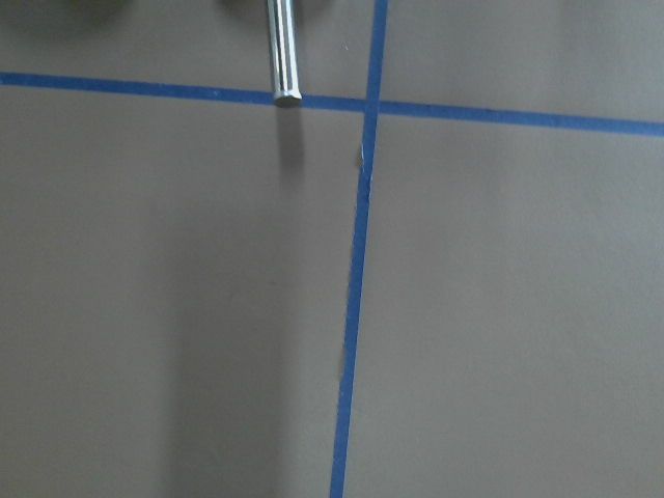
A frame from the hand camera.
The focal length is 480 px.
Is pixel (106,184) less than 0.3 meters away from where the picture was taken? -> no
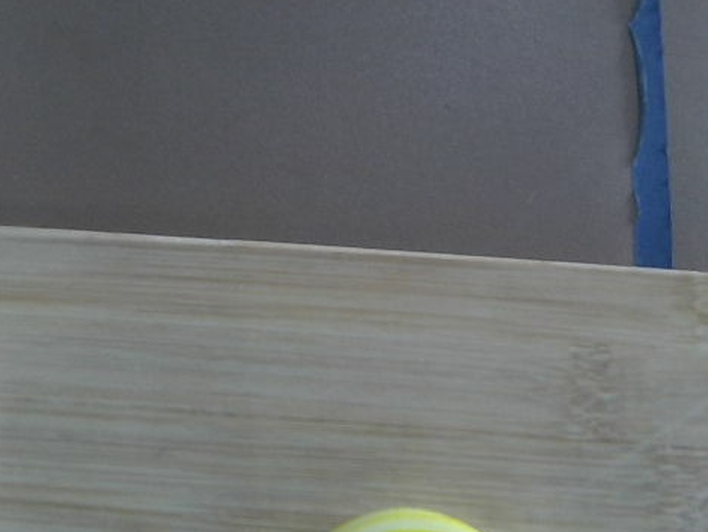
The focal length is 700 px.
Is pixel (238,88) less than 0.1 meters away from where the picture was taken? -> no
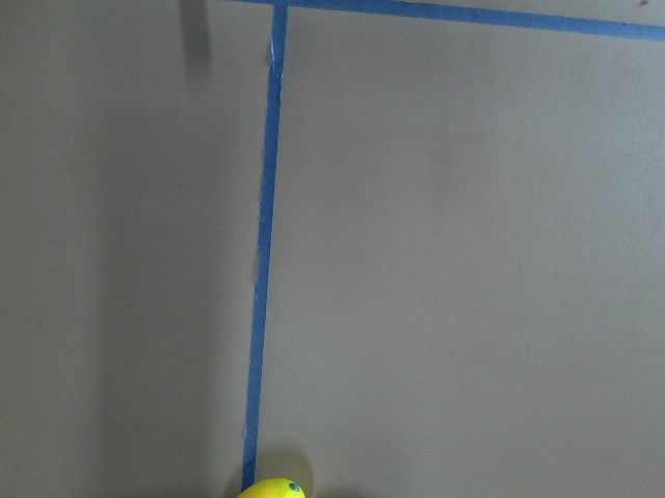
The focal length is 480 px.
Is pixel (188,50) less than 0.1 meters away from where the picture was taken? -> no
